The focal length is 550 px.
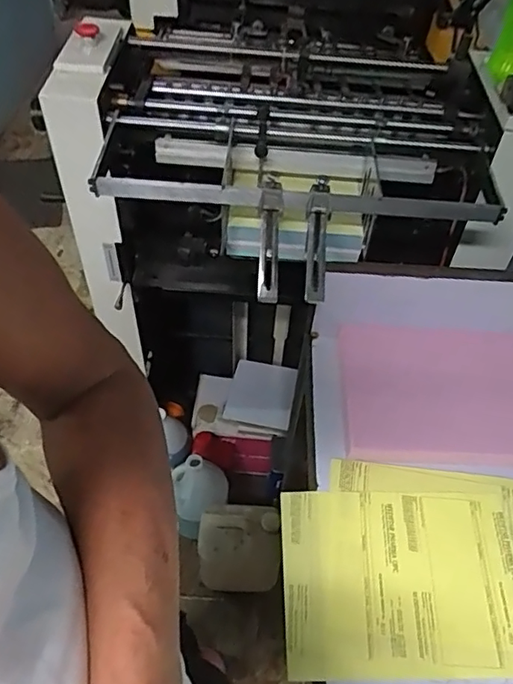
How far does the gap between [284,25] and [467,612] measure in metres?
1.341

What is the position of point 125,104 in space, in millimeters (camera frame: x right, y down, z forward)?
(-213, -384, 959)

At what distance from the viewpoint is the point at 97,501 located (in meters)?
0.292

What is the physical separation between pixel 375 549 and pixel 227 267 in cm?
58.5

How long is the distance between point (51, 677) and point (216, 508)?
3.393 ft

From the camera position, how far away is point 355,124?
99.4 cm

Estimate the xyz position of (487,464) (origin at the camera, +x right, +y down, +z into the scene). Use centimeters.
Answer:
(30.3, 16.1, 70.2)

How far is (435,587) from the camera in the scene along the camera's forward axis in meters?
0.602

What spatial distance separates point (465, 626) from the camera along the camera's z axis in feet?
1.868

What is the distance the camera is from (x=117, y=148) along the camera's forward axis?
959 mm

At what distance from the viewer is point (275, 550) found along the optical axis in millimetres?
1179

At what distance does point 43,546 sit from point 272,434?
46.19 inches

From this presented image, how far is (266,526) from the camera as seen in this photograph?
1.183 metres

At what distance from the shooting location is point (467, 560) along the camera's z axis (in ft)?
2.039

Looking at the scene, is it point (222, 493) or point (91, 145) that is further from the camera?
point (222, 493)

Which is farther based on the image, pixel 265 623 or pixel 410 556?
pixel 265 623

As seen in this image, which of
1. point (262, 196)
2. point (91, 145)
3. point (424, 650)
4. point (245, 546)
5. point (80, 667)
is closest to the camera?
point (80, 667)

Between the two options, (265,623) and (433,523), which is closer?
(433,523)

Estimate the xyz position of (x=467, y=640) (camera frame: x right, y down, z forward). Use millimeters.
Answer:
(228, 323, 559)

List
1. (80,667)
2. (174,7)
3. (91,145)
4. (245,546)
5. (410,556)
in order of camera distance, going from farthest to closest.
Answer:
(174,7) > (245,546) > (91,145) > (410,556) > (80,667)

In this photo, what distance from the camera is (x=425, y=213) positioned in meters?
0.802

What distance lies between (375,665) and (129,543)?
394mm

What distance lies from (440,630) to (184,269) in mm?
741
